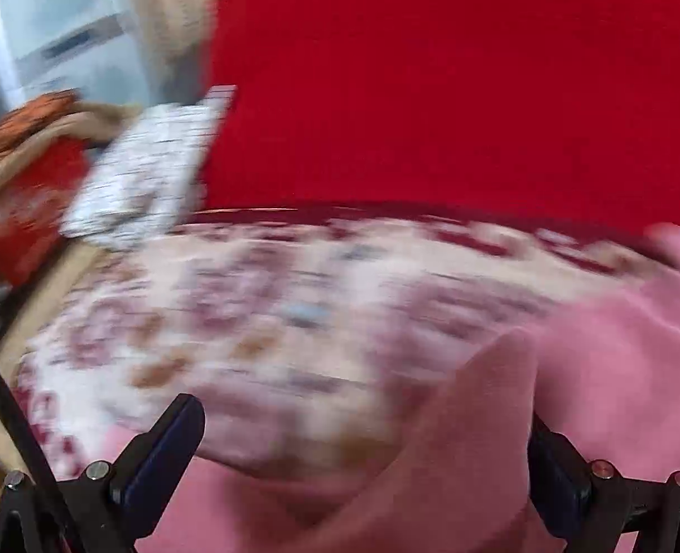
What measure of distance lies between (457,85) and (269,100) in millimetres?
298

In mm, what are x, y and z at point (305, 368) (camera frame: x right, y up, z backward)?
(-21, -55, -201)

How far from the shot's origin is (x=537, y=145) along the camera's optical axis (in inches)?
12.31

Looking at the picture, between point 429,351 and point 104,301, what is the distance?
390mm

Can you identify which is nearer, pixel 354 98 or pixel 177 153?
pixel 354 98

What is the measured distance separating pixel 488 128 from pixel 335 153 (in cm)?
19.9

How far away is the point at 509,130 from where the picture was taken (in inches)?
12.88

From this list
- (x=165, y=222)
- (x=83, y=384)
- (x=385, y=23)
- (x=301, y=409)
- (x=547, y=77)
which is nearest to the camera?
(x=301, y=409)

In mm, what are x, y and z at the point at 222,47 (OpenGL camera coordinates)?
(-238, 469, -555)

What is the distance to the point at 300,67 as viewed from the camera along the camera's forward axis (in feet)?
1.518

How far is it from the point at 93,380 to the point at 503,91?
527 millimetres

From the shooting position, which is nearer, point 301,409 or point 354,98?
point 301,409

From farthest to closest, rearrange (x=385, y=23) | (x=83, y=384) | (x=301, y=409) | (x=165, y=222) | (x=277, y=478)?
1. (x=165, y=222)
2. (x=385, y=23)
3. (x=83, y=384)
4. (x=301, y=409)
5. (x=277, y=478)

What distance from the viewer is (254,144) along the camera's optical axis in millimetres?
508

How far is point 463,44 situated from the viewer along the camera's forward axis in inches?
13.33

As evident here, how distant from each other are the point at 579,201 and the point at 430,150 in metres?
0.180

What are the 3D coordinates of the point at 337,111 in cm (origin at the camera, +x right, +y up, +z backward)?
(-0.4, 22.7, -43.3)

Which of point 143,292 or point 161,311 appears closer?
point 161,311

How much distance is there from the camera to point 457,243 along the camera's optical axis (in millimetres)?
277

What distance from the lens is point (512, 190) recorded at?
0.331m

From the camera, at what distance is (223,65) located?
1.829 ft

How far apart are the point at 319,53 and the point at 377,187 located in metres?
0.246

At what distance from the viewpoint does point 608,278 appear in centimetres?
20.8
